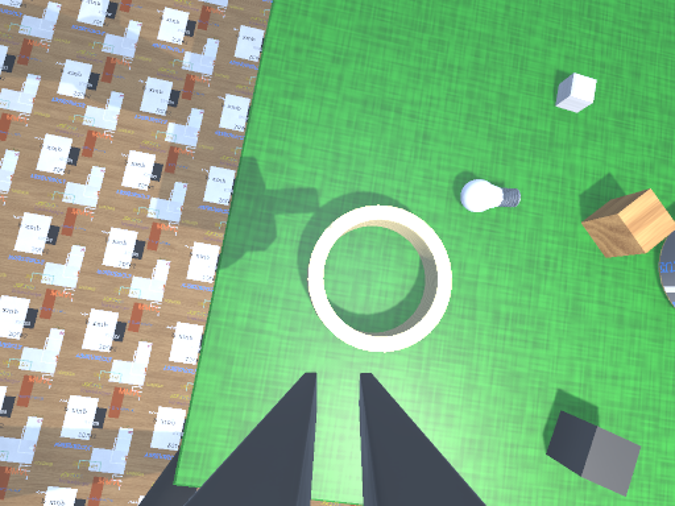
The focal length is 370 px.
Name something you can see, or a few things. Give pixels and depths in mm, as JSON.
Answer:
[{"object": "block", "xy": [593, 452], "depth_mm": 236}, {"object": "cube", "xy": [576, 92], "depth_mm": 278}, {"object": "bulb", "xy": [488, 195], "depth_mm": 257}]

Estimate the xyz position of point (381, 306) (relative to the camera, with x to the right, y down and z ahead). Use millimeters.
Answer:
(31, 38, 263)

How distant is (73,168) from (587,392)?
1298mm

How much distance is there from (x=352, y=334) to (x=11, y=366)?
121.3 cm

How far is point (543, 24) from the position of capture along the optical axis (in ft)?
0.99

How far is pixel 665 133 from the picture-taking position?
30.6 cm

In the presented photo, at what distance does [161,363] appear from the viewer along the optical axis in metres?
1.06

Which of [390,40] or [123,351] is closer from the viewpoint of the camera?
[390,40]

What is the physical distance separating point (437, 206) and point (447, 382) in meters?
0.13

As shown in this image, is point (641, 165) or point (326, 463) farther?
point (641, 165)

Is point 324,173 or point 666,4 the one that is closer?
point 324,173

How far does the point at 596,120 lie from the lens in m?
0.30

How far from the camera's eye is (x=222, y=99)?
1.16m

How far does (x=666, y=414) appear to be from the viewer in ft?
0.92

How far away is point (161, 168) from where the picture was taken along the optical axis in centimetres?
111.3

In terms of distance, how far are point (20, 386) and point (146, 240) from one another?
507 millimetres

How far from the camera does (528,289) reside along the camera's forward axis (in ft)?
0.91

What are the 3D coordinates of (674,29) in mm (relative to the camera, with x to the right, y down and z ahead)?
(288, -191, 318)
